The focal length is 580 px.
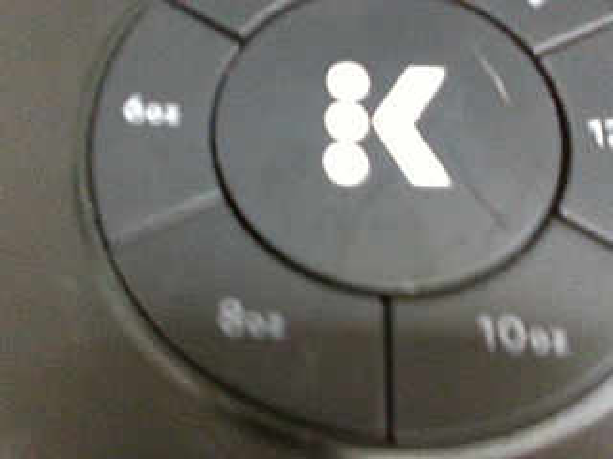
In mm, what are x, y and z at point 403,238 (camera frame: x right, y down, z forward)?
(9, 1, 63)

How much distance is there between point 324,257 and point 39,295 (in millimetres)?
30

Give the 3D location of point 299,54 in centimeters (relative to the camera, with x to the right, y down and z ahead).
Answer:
(-0.2, -2.1, 7.1)

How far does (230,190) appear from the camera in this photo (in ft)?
0.212

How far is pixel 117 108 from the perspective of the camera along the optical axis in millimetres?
68

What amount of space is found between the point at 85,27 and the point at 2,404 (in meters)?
0.045

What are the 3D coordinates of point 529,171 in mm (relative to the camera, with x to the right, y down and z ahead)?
(24, -6, 66)

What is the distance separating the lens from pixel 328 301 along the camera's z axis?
0.060m

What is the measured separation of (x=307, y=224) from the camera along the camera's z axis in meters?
0.063

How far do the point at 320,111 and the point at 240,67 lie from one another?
11 mm

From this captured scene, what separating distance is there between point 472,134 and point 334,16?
0.91 inches

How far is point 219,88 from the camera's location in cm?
6.9

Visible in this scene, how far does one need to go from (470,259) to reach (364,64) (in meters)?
0.027

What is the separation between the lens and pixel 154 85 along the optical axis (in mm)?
69

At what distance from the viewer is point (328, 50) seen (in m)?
0.072

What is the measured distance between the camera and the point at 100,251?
0.063 metres

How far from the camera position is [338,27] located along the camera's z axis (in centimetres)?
7.3

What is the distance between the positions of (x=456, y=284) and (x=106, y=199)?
0.127ft
